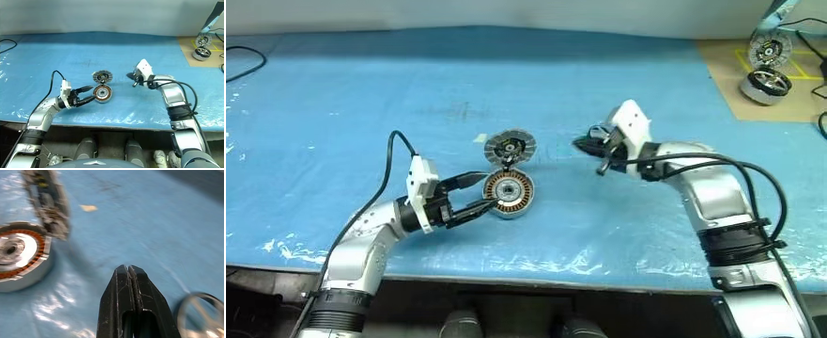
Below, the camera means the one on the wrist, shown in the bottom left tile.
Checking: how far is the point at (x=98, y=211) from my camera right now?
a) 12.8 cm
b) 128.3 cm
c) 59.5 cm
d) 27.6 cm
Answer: d
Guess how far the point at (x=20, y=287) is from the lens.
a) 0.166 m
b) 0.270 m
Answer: a
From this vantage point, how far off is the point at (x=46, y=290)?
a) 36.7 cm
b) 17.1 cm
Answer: b
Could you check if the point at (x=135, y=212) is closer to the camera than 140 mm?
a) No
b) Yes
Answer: a
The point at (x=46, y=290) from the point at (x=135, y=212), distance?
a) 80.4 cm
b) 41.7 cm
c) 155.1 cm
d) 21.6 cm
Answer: d
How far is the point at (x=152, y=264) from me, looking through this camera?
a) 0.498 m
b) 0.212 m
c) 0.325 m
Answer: b
